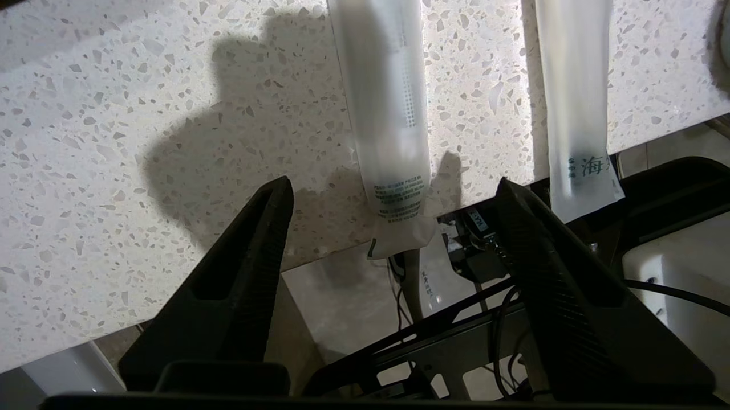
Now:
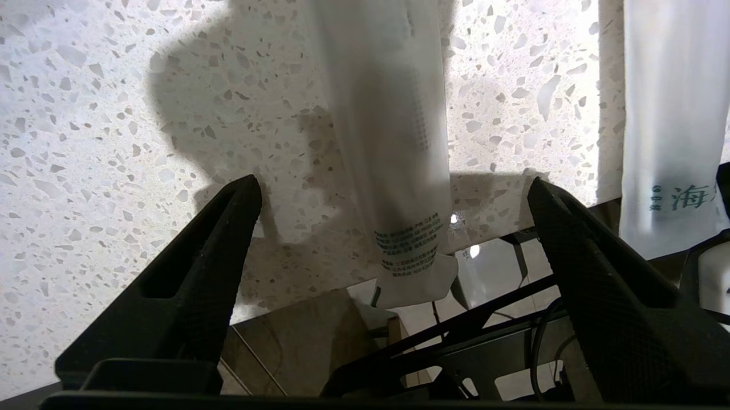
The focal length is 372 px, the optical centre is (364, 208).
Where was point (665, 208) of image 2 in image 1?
[578, 175]
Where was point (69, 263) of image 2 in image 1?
[108, 222]
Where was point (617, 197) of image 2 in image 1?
[548, 173]
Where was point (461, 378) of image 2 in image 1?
[433, 374]
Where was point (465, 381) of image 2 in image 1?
[436, 377]
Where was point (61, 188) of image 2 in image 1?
[118, 152]
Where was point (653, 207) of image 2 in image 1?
[571, 175]
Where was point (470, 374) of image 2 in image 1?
[441, 369]
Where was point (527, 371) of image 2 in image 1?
[490, 365]
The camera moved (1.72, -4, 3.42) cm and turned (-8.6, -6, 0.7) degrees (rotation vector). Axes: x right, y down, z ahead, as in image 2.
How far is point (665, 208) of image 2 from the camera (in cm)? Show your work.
Same point in image 1: (578, 175)
Lens distortion: small
Corrected for the turn = (578, 175) rotated by (8.6, 6, -0.7) degrees = (639, 110)
Disparity in y = 110 − 208 = -98 px
Pixels from centre = 110 − 208 = -98 px
Depth = (focal length × move down − pixels from centre × move ahead) / disparity = (372 × (-4) − (-98) × 3.42) / (-98) = (-1488 − (-335.16)) / (-98) = -1152.84 / (-98) = 11.8 cm
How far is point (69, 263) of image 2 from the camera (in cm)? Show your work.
Same point in image 1: (108, 222)
Lens distortion: small
Corrected for the turn = (108, 222) rotated by (8.6, 6, -0.7) degrees = (161, 170)
Disparity in y = 170 − 263 = -93 px
Pixels from centre = 170 − 208 = -38 px
Depth = (focal length × move down − pixels from centre × move ahead) / disparity = (372 × (-4) − (-38) × 3.42) / (-93) = (-1488 − (-129.96)) / (-93) = -1358.04 / (-93) = 14.6 cm
